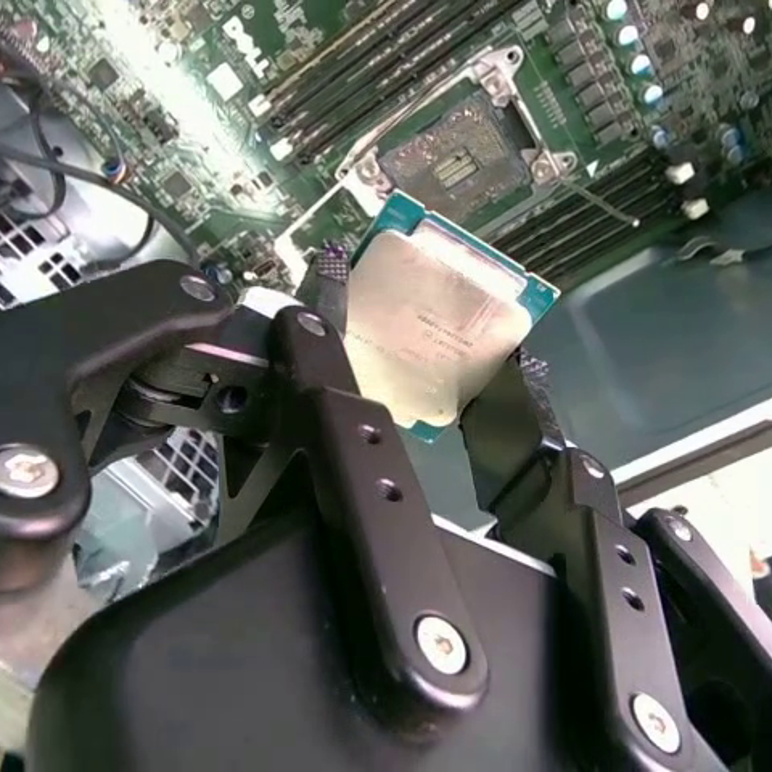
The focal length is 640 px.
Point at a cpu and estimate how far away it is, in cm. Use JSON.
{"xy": [439, 322], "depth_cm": 14.6}
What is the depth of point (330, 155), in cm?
31.2
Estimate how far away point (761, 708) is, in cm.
8.6
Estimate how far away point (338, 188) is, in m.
0.321
